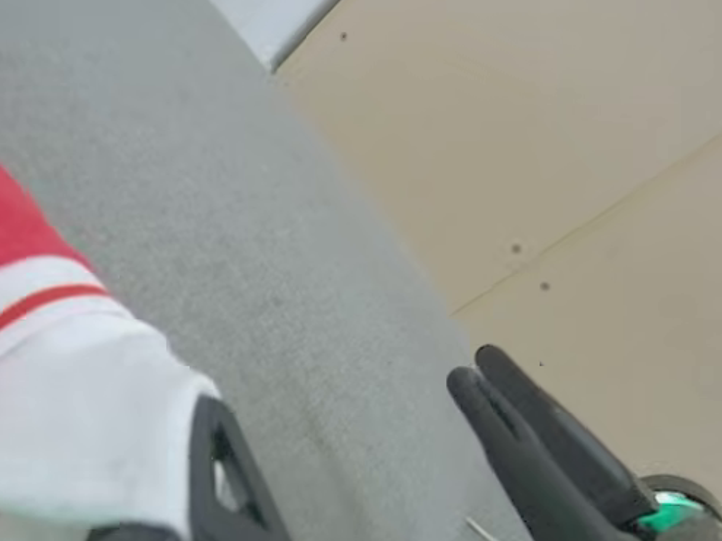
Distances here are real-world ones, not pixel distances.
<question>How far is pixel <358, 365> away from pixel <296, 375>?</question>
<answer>2.4 inches</answer>
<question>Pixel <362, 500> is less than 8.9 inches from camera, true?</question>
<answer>no</answer>
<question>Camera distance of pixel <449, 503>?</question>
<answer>14.7 inches</answer>
